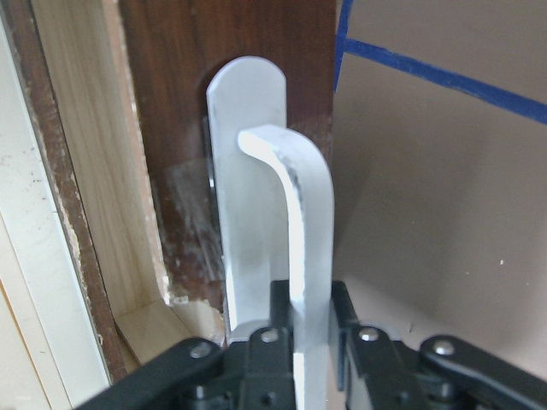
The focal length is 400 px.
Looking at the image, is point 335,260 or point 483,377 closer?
point 483,377

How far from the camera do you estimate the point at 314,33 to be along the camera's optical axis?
0.134 meters

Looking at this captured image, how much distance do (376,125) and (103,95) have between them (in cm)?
18.8

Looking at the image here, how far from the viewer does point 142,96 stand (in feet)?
0.365

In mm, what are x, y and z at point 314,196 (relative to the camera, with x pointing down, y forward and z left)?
(-2, 117, -10)

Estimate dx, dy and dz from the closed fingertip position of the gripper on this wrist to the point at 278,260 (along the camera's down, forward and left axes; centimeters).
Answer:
(-1.7, -0.6, 1.2)

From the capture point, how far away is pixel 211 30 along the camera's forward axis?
0.114 metres

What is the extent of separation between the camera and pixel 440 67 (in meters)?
0.248

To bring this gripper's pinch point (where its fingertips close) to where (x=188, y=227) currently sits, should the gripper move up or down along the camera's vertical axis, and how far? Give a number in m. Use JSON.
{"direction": "up", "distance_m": 0.031}

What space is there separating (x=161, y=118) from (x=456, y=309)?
26.2cm

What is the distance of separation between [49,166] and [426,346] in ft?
0.696

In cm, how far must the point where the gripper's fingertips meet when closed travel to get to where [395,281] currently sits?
19.2

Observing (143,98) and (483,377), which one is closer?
(483,377)

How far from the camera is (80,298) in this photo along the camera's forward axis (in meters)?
0.262

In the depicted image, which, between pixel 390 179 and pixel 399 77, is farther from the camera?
pixel 390 179

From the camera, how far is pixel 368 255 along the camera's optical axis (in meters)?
0.345

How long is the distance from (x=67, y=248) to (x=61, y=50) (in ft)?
0.383

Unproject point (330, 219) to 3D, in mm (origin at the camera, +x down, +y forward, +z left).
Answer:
(5, 123, -15)

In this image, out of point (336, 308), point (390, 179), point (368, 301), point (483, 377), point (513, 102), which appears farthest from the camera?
point (368, 301)

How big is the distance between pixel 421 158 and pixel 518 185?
0.064 metres

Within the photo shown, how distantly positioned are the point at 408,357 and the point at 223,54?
0.103 metres

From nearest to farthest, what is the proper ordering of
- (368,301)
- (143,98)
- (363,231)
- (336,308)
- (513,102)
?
(143,98), (336,308), (513,102), (363,231), (368,301)

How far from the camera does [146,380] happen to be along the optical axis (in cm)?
9.3

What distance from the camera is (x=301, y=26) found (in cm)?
13.0

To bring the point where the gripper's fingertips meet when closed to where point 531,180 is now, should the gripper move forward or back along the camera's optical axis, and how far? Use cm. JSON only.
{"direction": "forward", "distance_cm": 6.8}

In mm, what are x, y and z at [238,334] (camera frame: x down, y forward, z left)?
(50, 152, 16)

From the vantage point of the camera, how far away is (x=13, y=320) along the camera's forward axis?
0.790 ft
